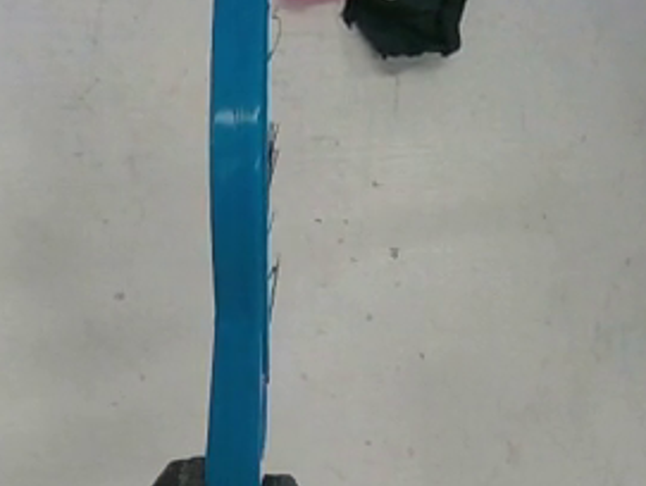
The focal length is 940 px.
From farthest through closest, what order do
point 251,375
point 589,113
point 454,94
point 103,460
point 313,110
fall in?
point 589,113, point 454,94, point 313,110, point 103,460, point 251,375

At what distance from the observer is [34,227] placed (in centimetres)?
34.6

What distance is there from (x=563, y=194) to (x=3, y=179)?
0.845 feet

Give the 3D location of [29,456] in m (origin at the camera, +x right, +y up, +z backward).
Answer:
(-0.108, -0.078, -0.333)

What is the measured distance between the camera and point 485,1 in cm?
45.0

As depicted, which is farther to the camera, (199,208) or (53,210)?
(199,208)

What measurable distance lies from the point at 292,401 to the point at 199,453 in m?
0.045

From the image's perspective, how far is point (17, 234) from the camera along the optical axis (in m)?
0.343

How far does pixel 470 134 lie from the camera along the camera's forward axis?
43.8cm

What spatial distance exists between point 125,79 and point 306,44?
0.081 metres

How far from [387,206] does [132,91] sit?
4.67 inches

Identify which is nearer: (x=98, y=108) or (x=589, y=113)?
(x=98, y=108)

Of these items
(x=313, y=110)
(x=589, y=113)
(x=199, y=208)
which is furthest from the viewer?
(x=589, y=113)

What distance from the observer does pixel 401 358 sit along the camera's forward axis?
40.8 centimetres

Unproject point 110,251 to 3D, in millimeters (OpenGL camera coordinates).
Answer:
(-81, -3, -357)

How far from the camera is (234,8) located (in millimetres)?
146

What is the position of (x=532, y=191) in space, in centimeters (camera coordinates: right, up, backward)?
(9.7, 2.3, -45.1)

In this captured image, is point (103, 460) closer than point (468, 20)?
Yes

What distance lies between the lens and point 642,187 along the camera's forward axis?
1.579 ft

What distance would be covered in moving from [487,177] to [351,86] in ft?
0.252

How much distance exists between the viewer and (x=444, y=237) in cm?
42.6

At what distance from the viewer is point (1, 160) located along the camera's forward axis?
34.4 cm

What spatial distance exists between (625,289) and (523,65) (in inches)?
4.68
